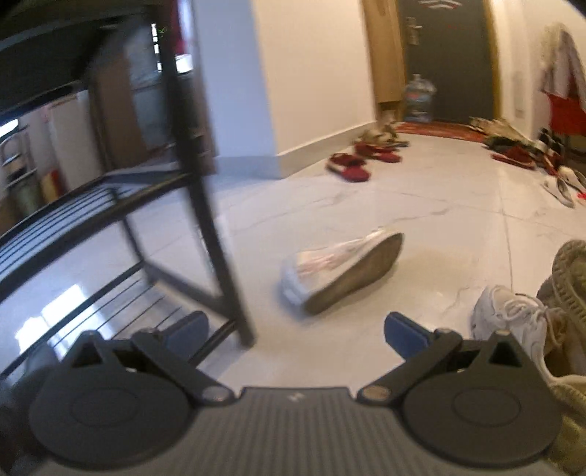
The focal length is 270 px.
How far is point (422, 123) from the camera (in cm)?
200.8
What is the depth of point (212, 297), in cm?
36.9
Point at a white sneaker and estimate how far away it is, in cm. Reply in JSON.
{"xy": [509, 322], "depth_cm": 24.7}
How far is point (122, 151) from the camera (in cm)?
195.1
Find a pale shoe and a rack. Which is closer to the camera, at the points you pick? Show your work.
Pale shoe: at (340, 271), depth ≈ 39.0 cm
Rack: at (204, 205), depth ≈ 26.0 cm
Depths: 26.0 < 39.0
Closer to the camera: rack
